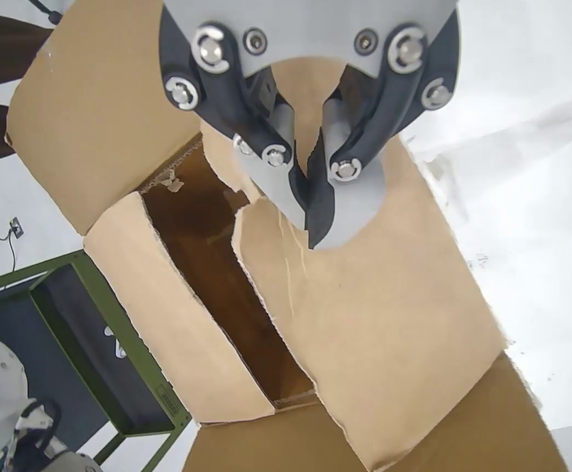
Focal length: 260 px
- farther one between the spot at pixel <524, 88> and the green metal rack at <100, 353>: green metal rack at <100, 353>
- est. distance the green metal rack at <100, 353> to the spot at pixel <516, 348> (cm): 120
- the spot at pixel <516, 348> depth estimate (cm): 30
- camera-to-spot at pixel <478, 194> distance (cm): 27
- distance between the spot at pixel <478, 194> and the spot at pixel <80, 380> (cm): 161
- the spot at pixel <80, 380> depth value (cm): 119
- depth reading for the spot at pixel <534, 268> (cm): 27
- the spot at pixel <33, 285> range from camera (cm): 93
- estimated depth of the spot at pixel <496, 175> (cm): 26
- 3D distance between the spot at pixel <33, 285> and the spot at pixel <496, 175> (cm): 133
